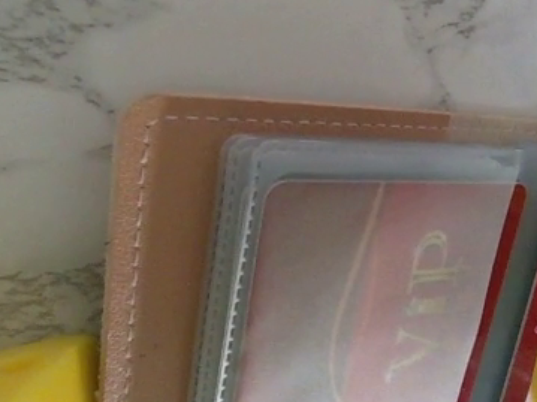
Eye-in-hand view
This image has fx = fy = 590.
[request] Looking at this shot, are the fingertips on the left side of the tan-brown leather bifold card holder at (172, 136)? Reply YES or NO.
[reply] NO
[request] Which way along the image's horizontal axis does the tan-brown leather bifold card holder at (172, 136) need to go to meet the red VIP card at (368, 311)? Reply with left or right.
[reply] right
